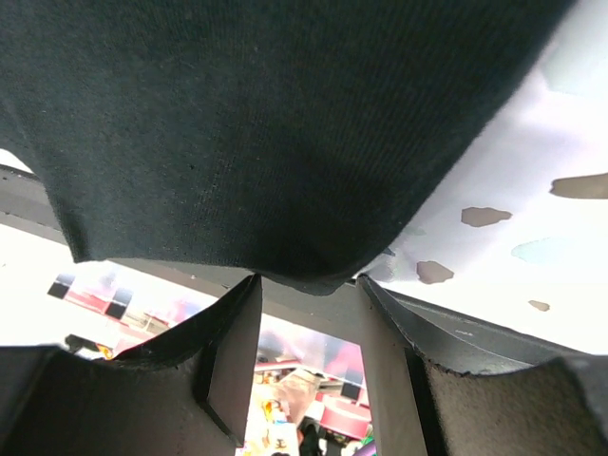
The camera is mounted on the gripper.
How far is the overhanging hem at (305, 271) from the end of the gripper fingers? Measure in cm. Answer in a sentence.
Right now, the overhanging hem at (305, 271) is 4.5 centimetres from the gripper tips.

